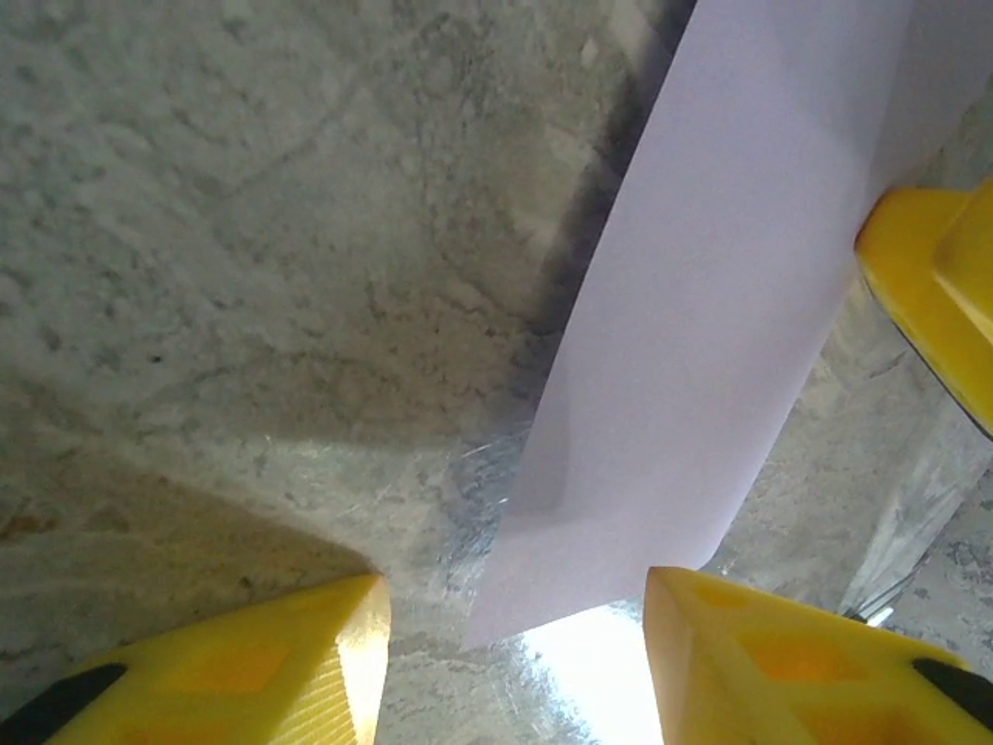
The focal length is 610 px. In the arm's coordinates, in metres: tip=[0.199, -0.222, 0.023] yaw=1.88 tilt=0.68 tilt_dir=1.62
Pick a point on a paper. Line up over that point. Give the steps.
Paper: at (798, 104)
Where the gripper would land: (465, 550)
Gap right in the picture ≈ 0.065 m
Gap up in the picture ≈ 0.061 m
Picture right, in the arm's axes = (cos(yaw), sin(yaw)) = (cos(1.88), sin(1.88)) = (-0.304, 0.953)
Picture up, in the arm's axes = (-sin(yaw), cos(yaw)) = (-0.953, -0.304)
Move = gap right × picture right + gap up × picture up = 0.065 × (-0.304, 0.953) + 0.061 × (-0.953, -0.304) = (-0.078, 0.043) m
Target = tip + move = (0.199, -0.222) + (-0.078, 0.043) = (0.121, -0.179) m
Distance to move = √((-0.078)² + 0.043²) = 0.089 m
Lined up before the move (within 0.02 m)? 0.089 ≥ 0.02, so no
